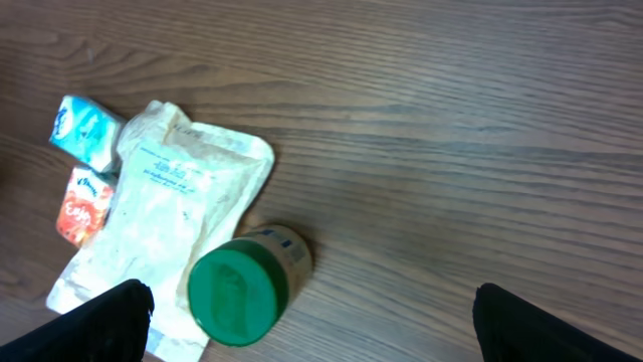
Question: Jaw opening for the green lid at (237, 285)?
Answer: About 6.8 centimeters

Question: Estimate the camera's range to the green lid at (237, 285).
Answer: About 20.7 centimeters

